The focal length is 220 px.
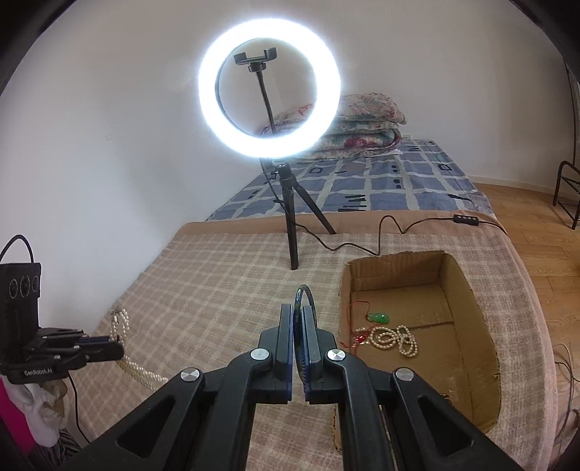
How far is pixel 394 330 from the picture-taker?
0.266 meters

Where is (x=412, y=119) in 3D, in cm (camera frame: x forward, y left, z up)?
(112.1, -79.2, 87.1)

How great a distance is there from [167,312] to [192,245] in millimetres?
265

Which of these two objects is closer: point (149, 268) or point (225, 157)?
point (149, 268)

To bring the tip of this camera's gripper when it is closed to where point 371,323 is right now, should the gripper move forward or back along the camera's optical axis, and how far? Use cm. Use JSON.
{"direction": "forward", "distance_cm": 15.6}

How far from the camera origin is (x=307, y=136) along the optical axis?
0.320 m

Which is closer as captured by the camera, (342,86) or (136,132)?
(136,132)

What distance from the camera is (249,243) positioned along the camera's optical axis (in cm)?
55.5

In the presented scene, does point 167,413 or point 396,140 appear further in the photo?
point 396,140

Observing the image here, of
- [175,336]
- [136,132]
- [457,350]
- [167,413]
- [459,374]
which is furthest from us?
[136,132]

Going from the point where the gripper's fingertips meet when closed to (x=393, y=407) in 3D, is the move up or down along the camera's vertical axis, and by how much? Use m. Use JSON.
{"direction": "down", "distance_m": 0.017}

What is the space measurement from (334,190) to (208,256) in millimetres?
464

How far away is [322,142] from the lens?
1020 millimetres

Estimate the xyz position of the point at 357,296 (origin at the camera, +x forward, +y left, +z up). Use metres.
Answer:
(0.333, -0.102, -0.069)

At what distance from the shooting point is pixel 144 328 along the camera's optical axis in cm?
39.0

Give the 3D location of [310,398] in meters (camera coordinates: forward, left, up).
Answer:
(0.065, -0.006, -0.050)

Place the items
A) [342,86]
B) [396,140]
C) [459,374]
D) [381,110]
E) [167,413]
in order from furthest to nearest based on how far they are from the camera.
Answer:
[342,86] > [396,140] > [381,110] > [459,374] > [167,413]

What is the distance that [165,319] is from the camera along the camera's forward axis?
40.1 cm

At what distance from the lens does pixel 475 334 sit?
7.27 inches

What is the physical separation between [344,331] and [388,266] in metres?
0.123

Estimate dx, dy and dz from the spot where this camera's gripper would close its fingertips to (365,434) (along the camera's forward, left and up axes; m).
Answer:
(-0.087, -0.019, -0.012)

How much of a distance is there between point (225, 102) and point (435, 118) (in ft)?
4.198

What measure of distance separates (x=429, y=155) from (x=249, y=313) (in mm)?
1084

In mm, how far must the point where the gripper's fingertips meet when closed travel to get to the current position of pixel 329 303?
229

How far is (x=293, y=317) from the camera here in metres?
0.116

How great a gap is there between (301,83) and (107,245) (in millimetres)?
1459

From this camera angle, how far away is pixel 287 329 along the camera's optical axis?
97mm
